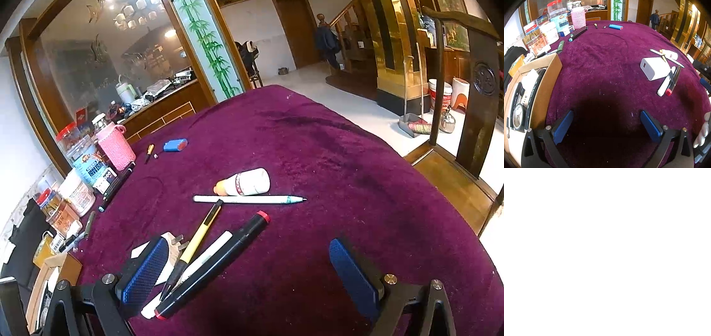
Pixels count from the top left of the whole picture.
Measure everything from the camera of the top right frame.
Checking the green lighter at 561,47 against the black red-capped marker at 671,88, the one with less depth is the black red-capped marker.
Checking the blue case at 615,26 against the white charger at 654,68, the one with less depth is the white charger.
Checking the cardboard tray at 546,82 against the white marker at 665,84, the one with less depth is the cardboard tray.
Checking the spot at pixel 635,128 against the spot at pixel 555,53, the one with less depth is the spot at pixel 635,128.
